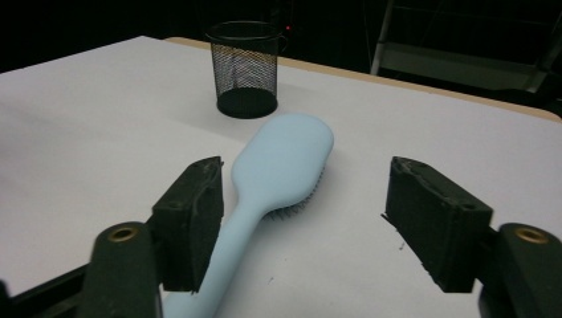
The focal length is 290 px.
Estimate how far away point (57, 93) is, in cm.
40.3
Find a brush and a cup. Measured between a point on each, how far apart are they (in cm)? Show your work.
Brush: pixel (280, 162), depth ~ 23.8 cm
Cup: pixel (244, 40), depth ~ 30.7 cm
Offset in the image plane ~ 13.5 cm
Depth offset = 30.7 - 23.8 = 6.9 cm
Distance = sqrt(offset in the image plane**2 + depth offset**2) = sqrt(13.5**2 + 6.9**2) = 15.2 cm
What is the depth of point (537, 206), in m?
0.26
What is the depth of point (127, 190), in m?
0.26
